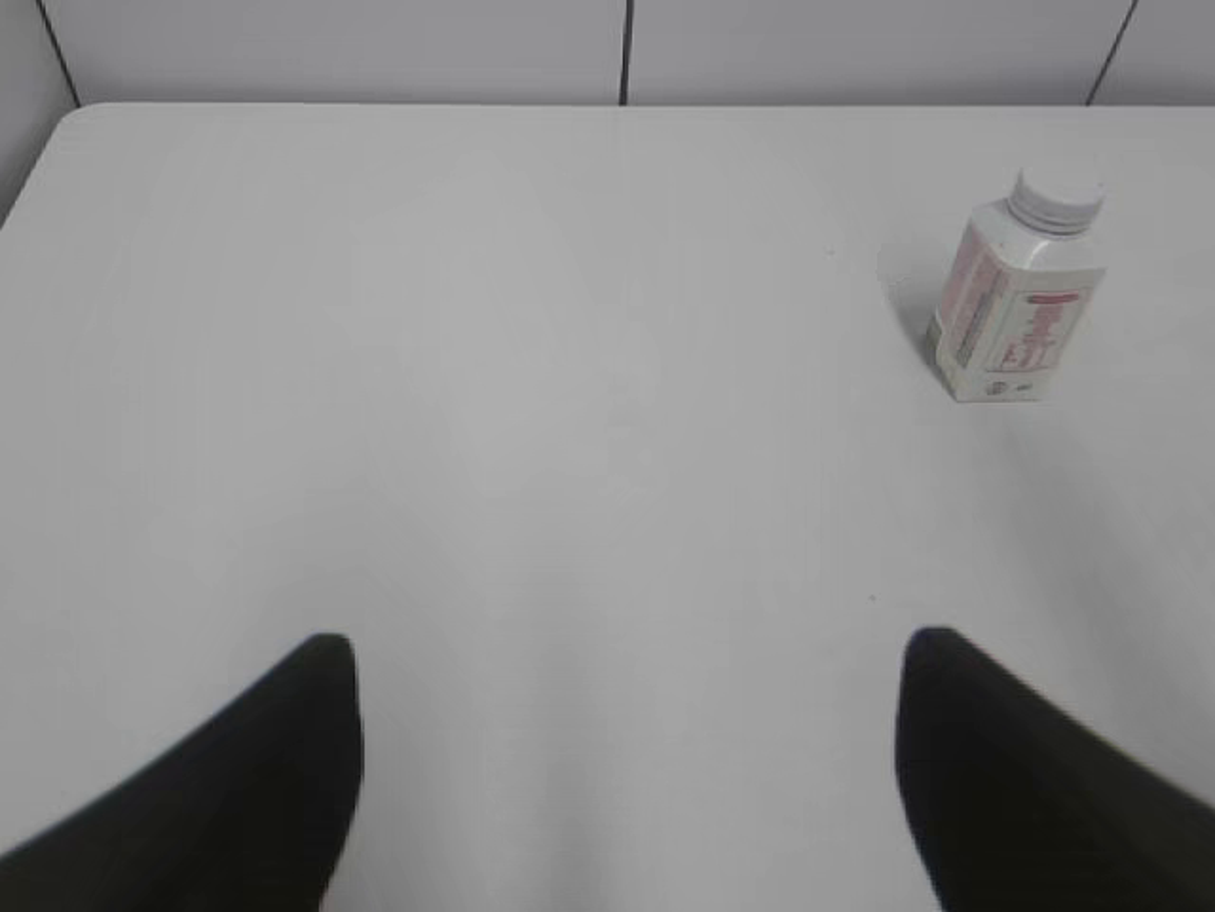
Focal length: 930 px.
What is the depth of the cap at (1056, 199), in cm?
40.9
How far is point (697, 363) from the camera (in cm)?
46.7
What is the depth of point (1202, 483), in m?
0.413
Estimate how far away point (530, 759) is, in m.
0.323
